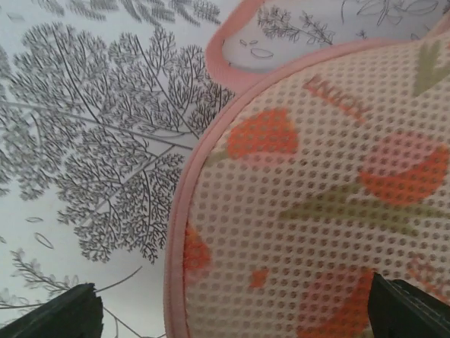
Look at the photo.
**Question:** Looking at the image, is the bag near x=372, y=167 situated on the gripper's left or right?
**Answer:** Right

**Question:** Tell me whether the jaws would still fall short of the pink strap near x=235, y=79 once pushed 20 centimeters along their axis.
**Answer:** No

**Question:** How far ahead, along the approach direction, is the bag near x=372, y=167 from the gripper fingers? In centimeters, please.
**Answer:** Approx. 2.0 centimeters

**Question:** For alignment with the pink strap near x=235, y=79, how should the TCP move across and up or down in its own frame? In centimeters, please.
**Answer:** 0.4 centimeters left / 5.1 centimeters up

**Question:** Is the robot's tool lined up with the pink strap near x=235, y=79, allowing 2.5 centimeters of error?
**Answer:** No

